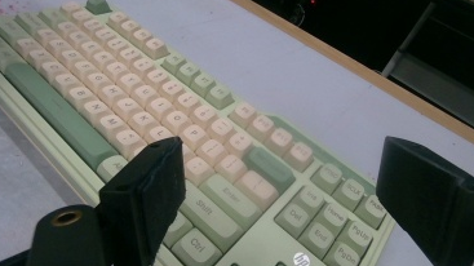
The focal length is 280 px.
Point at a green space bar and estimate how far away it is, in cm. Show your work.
Position in the image: (62, 116)
Edge pixels: (49, 122), (68, 104)
Size in the image = sqrt((68 - 49)**2 + (122 - 104)**2) = 26 px
True size ~ 1.7 cm
Depth = focal length * true size / size in the image = 280 * 1.7 / 26 = 18.3 cm
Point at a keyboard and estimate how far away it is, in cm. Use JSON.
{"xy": [277, 234], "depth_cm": 17.5}
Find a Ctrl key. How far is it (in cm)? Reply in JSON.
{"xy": [195, 251], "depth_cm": 15.1}
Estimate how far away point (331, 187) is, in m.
0.202
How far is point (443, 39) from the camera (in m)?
1.360
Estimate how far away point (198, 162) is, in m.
0.190
